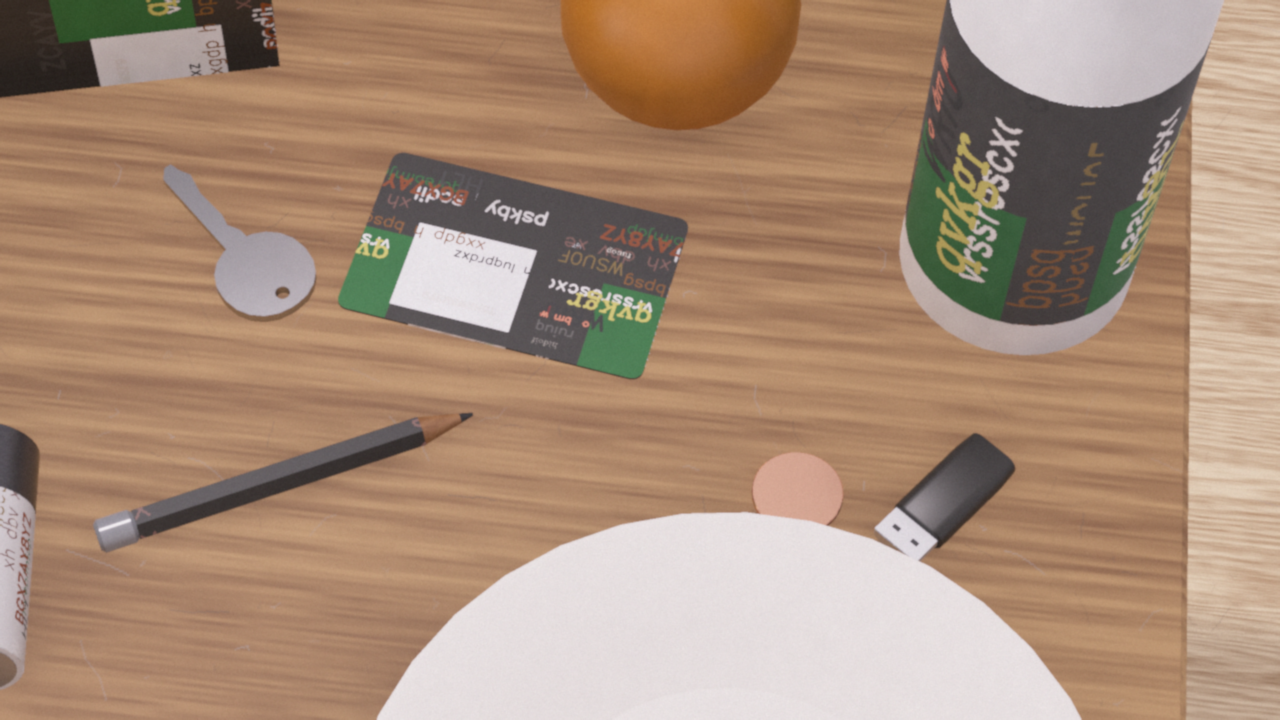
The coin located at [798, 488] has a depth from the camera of 0.72 meters.
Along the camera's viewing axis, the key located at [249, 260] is 0.75 meters out.
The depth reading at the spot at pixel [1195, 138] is 1.78 meters.
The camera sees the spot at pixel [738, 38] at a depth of 0.73 meters.
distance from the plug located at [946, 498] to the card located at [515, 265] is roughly 0.14 meters
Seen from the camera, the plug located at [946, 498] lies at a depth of 0.71 meters.
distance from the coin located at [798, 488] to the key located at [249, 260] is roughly 0.16 meters
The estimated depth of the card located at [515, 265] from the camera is 0.75 meters.
